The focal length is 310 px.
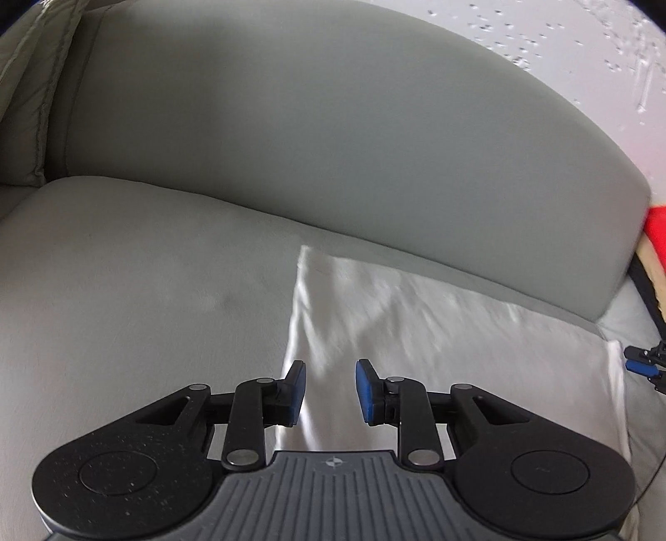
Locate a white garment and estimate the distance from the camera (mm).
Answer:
[436,332], 227 mm

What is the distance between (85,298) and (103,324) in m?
0.03

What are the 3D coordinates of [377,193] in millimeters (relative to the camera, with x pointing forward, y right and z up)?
(289, 41, 98)

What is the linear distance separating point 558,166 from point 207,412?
1.274 ft

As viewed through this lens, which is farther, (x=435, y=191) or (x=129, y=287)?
(x=435, y=191)

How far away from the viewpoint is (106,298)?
0.17 meters

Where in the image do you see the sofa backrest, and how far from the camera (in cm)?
(333,146), 27.1 cm

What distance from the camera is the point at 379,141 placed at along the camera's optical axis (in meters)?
0.27

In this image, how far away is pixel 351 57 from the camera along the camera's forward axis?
9.18 inches

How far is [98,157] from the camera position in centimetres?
26.7

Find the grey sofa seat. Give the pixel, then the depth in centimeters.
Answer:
(125, 292), 17.7 centimeters

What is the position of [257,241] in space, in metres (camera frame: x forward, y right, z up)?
(0.240, -0.062, 0.042)

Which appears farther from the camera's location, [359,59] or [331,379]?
[359,59]

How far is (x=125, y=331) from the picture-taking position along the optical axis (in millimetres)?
161

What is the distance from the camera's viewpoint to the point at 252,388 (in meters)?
0.09

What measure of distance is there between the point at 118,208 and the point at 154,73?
0.17m

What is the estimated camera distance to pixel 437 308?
9.55 inches

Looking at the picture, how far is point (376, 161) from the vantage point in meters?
0.28

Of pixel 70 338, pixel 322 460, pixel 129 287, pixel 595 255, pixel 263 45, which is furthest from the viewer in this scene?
pixel 595 255

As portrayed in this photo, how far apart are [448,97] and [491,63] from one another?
73 mm

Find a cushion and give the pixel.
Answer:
(24, 82)
